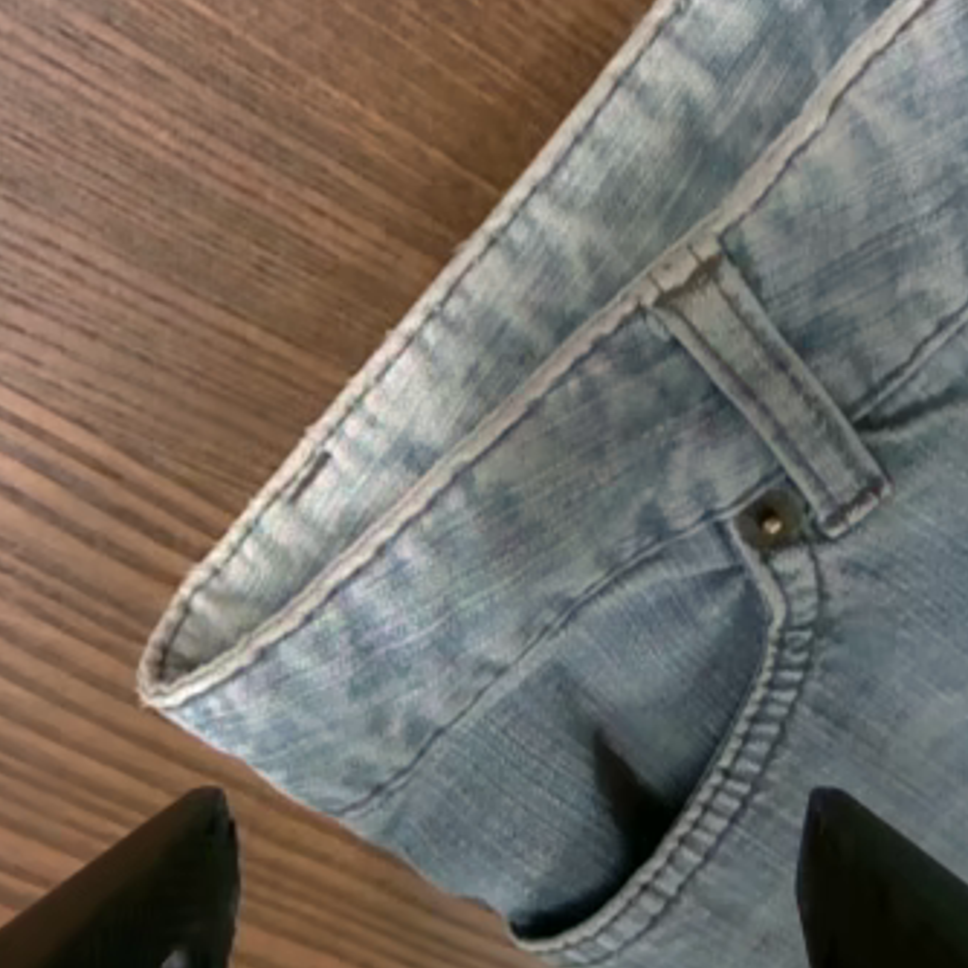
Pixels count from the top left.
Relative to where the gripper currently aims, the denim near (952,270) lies 0.072 m to the right and 0.038 m up.
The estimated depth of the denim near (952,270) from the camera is 0.156 m.
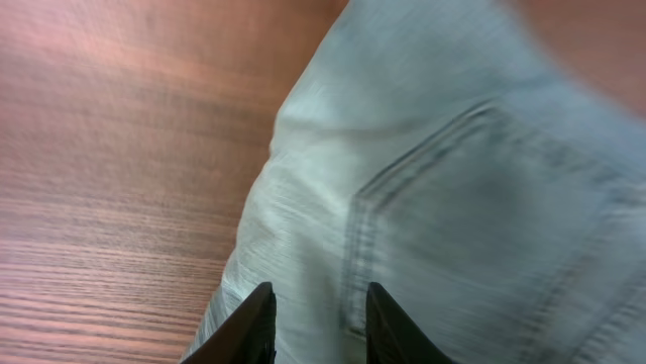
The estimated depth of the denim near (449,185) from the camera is 0.197 m.
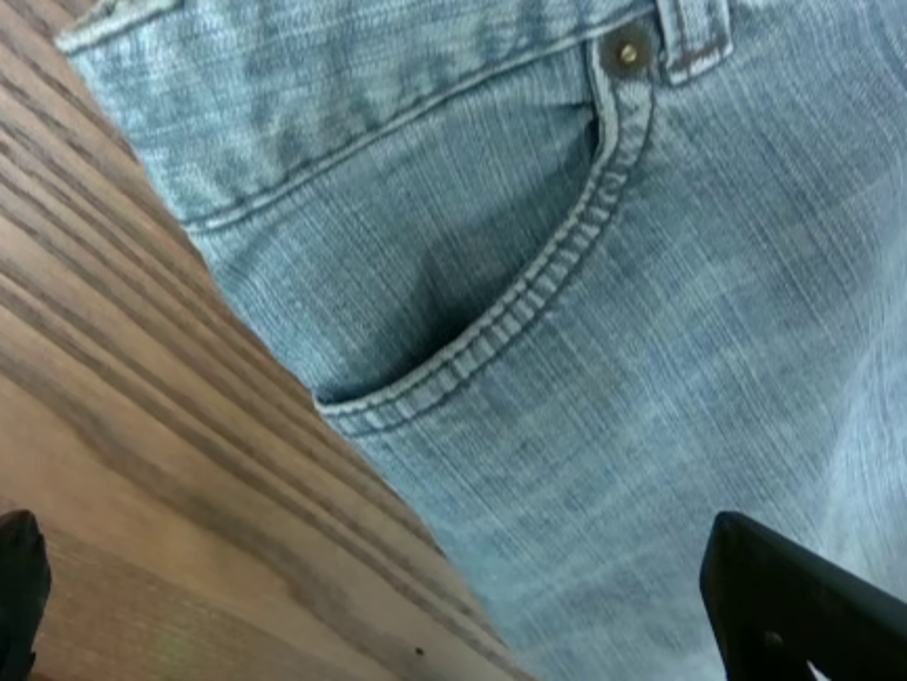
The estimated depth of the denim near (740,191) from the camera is 0.153 m.
